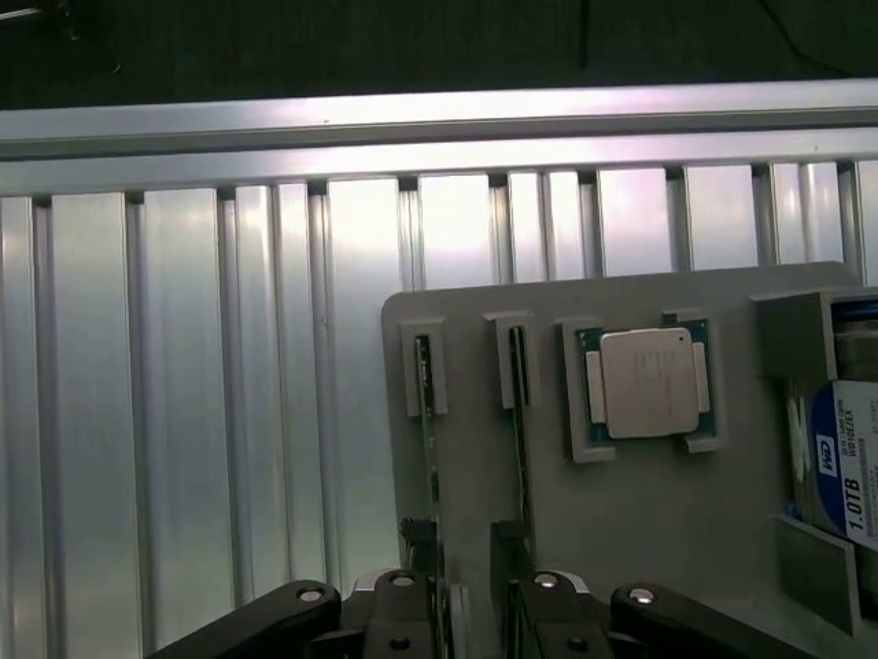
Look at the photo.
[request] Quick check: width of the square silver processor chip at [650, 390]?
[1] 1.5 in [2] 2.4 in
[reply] 1
